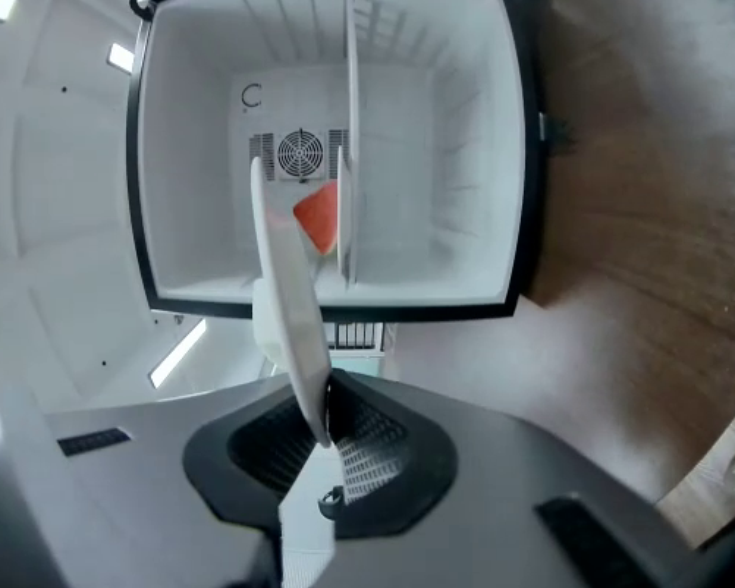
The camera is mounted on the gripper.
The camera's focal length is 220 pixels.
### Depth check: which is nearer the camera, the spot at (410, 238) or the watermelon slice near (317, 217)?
watermelon slice near (317, 217)

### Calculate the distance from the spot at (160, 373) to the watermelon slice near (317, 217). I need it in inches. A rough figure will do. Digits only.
109

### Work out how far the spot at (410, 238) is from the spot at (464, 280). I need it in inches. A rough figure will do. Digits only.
7

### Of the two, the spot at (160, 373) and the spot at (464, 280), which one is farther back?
spot at (160, 373)

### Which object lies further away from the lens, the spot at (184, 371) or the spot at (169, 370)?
spot at (184, 371)

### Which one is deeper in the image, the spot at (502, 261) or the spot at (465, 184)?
spot at (465, 184)

